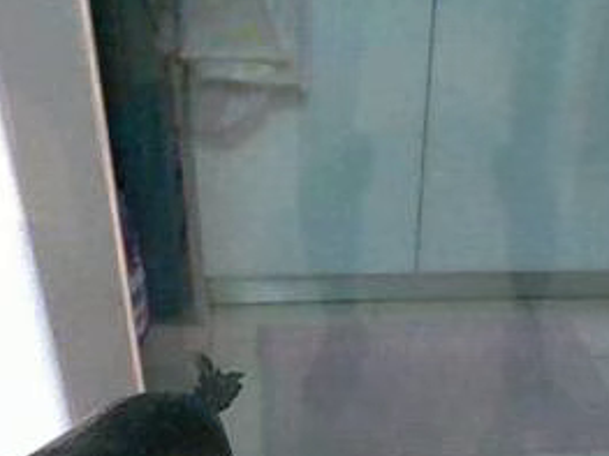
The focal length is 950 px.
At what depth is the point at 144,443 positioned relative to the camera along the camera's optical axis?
8.2 cm

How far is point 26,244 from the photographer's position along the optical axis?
1.183ft

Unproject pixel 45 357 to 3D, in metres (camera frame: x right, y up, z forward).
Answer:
(-0.102, -0.053, 0.390)

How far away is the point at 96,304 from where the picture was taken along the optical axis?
44.3 centimetres

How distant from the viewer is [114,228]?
1.570 feet

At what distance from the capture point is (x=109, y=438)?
3.18 inches

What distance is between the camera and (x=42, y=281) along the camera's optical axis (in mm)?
374

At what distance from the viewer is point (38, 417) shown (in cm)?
40.5

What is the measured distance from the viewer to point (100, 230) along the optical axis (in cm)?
45.2

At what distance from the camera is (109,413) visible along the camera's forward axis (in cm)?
8.8
